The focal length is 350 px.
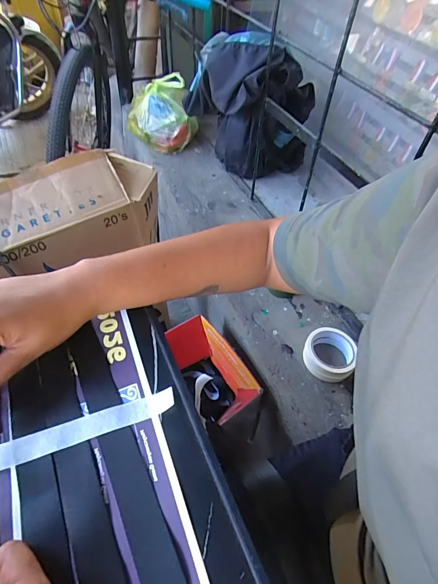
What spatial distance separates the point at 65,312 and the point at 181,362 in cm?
54.4

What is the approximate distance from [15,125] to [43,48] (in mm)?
410

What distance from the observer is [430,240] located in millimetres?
221

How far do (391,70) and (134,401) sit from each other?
0.845 meters

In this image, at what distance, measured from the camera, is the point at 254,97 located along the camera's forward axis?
0.754 meters

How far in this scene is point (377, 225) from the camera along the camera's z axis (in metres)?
0.261

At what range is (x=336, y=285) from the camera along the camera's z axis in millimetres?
312

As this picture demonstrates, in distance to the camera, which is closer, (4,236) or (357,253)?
(357,253)

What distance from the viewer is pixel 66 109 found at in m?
1.085

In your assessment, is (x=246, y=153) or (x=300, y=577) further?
(x=246, y=153)

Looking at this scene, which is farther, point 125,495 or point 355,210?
point 355,210

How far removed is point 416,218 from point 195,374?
68.3 centimetres

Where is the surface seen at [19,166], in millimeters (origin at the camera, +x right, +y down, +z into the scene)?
(-980, -614, 1737)

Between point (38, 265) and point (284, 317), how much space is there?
48.2 cm

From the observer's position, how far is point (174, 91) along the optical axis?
3.310 feet

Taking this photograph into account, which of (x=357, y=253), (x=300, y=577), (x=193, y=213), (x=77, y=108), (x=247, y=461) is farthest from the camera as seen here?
(x=77, y=108)

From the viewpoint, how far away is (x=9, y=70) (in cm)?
156.8

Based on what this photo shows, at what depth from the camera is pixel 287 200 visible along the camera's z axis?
995 mm

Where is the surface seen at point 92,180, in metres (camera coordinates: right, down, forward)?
(-0.227, -0.201, 0.638)

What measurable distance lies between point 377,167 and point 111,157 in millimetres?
608

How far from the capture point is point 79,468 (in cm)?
25.6

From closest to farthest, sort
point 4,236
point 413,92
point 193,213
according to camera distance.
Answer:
point 4,236 → point 413,92 → point 193,213

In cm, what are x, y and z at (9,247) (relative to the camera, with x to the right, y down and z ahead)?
(-34.3, -7.4, 58.0)
